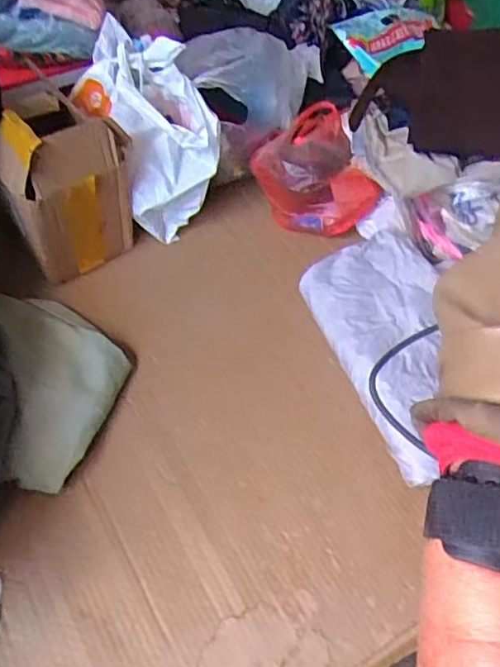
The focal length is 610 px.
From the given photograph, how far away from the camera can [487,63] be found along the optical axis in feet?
3.180

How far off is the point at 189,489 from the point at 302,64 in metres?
0.732

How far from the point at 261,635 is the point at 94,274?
1.730 feet

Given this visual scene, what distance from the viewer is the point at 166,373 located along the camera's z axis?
79.9 centimetres

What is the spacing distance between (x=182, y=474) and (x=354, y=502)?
0.656ft

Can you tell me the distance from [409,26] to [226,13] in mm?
352

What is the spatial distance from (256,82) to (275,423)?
1.630ft

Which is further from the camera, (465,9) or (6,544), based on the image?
(465,9)

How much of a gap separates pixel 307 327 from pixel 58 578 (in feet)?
1.478

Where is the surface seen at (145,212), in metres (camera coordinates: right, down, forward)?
(-0.153, -0.179, 0.883)

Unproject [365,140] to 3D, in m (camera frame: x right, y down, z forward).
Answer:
(0.174, -0.290, 0.901)

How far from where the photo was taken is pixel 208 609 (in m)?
0.628

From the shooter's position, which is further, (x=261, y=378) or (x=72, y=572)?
(x=261, y=378)

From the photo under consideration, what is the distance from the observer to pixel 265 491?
69.9 cm

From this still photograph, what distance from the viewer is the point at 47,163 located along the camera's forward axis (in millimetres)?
733

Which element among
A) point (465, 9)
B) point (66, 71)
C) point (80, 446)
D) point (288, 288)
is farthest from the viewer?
point (465, 9)

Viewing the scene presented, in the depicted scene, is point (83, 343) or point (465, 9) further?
point (465, 9)

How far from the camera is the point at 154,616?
62.4cm

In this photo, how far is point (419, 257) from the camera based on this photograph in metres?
0.840

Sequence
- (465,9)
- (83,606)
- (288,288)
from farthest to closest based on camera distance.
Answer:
(465,9), (288,288), (83,606)

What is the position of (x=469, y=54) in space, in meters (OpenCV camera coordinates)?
(0.342, -0.434, 0.930)

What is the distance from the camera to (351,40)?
104.6cm

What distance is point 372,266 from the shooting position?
847 millimetres
